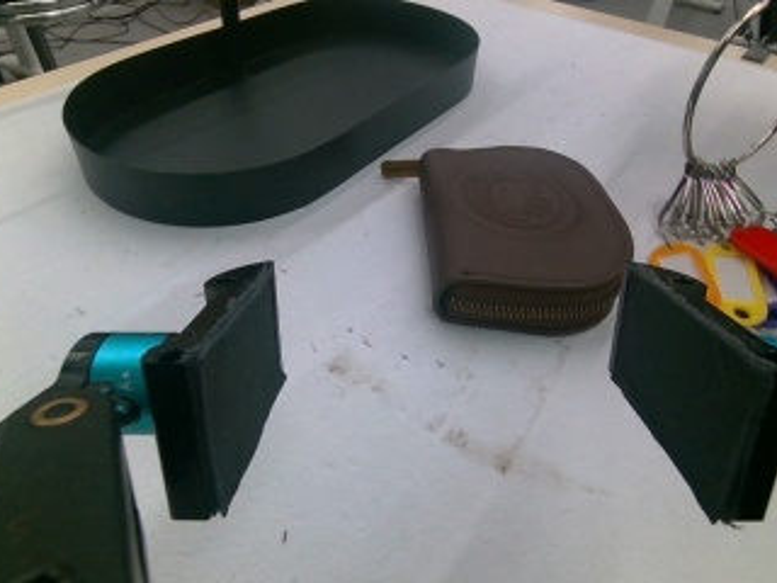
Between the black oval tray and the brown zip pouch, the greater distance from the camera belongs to the black oval tray.
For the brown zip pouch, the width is 8.5 centimeters.
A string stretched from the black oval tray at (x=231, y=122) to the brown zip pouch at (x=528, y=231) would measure 20.5 centimeters.
